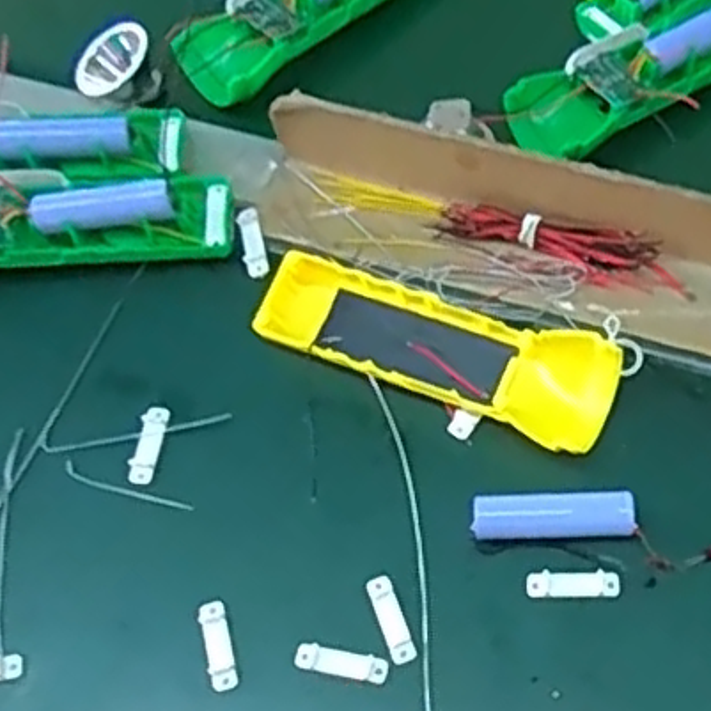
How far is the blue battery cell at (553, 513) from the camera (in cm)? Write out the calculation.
Endpoints: (471, 521), (636, 516)
Physical size ≈ 6.8 cm
Apparent size = √((636 - 471)² + (521 - 516)²) = 165 px
Focal length ≈ 1020 px
Distance from the camera = focal length · physical size / apparent size = 1020 · 6.8 / 165 = 42.0 cm
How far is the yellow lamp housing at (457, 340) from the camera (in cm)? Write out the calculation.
Endpoints: (273, 274), (613, 406)
Physical size ≈ 16.3 cm
Apparent size = √((613 - 273)² + (406 - 274)²) = 365 px
Distance from the camera = focal length · physical size / apparent size = 1020 · 16.3 / 365 = 45.6 cm
